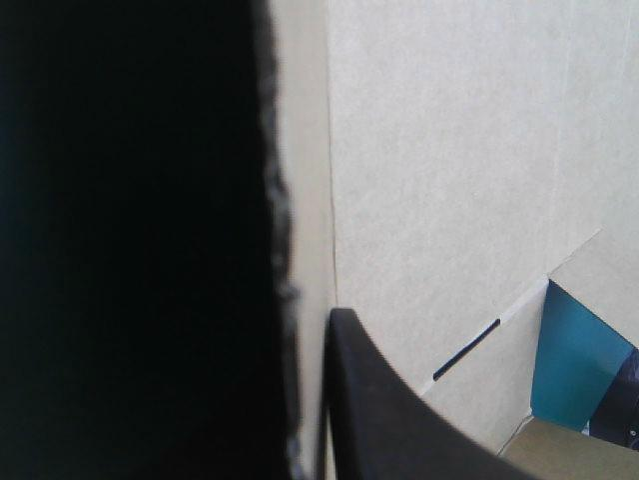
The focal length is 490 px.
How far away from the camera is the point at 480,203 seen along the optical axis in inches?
8.37

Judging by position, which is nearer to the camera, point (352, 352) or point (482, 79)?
point (352, 352)

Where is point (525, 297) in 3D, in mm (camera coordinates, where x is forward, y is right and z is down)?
(269, 113, 44)

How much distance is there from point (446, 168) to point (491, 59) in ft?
0.15

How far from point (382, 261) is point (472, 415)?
0.425 feet

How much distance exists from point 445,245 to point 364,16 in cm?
9.9

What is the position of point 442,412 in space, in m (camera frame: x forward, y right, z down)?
(0.230, 0.059, 0.091)

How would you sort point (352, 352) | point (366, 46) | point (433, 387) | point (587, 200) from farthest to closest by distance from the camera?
1. point (587, 200)
2. point (433, 387)
3. point (366, 46)
4. point (352, 352)

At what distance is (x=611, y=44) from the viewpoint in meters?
0.28

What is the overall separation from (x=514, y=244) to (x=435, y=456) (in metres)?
0.20

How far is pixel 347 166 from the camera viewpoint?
150mm

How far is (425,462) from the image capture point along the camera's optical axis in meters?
0.06

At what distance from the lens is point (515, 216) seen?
0.783 feet

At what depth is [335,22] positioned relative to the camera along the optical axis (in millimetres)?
134

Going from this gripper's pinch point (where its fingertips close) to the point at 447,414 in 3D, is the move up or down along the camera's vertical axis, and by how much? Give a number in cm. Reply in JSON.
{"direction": "down", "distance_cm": 6.2}

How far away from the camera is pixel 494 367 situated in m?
0.26

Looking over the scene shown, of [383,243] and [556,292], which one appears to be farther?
[556,292]

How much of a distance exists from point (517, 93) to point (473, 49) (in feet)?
0.14

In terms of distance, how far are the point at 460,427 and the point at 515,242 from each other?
0.10 m

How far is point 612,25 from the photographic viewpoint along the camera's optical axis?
0.27 metres

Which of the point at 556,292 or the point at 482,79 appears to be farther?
the point at 556,292

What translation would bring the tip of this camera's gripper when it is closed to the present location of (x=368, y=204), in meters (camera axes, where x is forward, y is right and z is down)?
(0.041, 0.016, -0.035)

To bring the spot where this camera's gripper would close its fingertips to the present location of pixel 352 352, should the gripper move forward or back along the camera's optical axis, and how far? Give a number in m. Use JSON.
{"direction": "back", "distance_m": 0.027}

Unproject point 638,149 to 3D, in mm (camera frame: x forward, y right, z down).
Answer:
(351, 227, -46)

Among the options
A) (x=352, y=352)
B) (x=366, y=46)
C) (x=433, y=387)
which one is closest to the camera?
(x=352, y=352)

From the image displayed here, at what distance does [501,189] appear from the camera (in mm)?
223

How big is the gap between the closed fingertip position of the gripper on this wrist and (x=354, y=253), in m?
0.05
